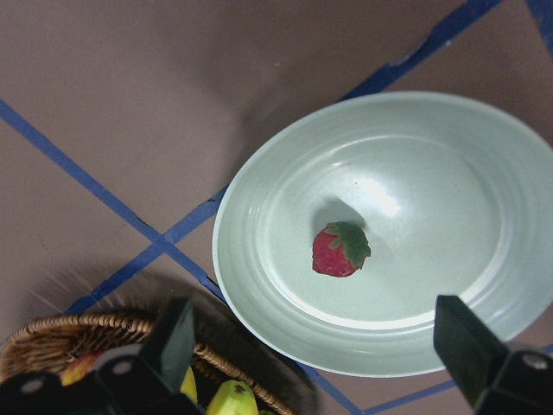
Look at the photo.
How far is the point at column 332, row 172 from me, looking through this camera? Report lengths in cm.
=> 21.9 cm or so.
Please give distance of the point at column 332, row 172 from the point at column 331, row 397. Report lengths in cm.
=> It comes to 21.6 cm.
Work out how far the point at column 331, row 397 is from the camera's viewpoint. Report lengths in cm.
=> Its depth is about 34.0 cm.
